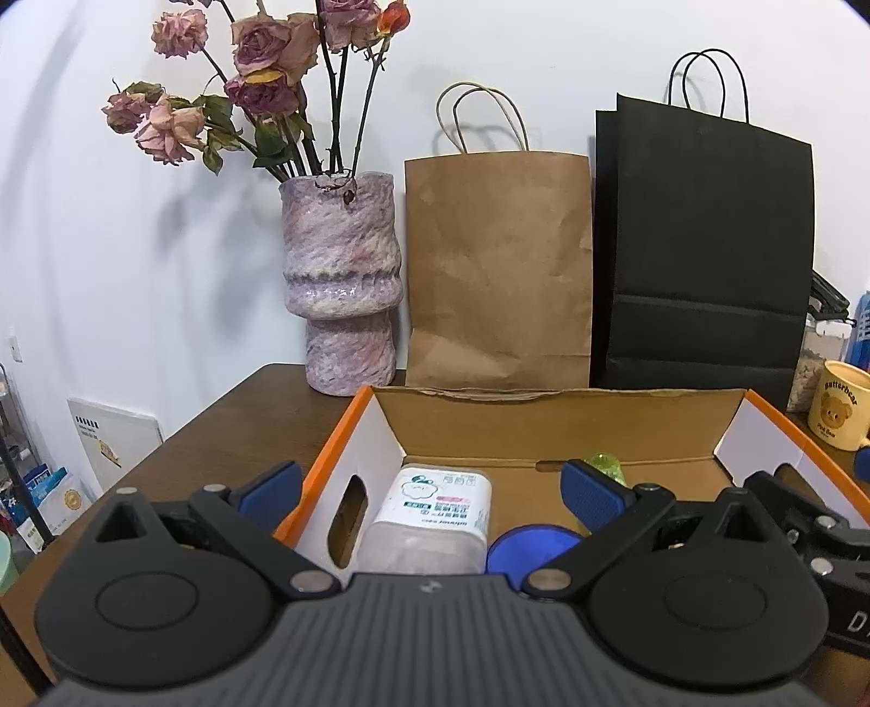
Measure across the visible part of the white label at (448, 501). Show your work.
True span ≈ 5.9 cm
Endpoints: (389, 491), (488, 509)
Span in the image = √((488 − 389)² + (509 − 491)²) = 101 px
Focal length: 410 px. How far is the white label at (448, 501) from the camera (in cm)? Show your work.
Depth = focal length × true span / span in the image = 410 × 5.9 / 101 = 24.0 cm
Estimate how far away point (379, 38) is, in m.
0.213
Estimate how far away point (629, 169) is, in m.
0.319
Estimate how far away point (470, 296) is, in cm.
43.6
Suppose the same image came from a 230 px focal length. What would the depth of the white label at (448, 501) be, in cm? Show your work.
Depth = focal length × true span / span in the image = 230 × 5.9 / 101 = 13.4 cm
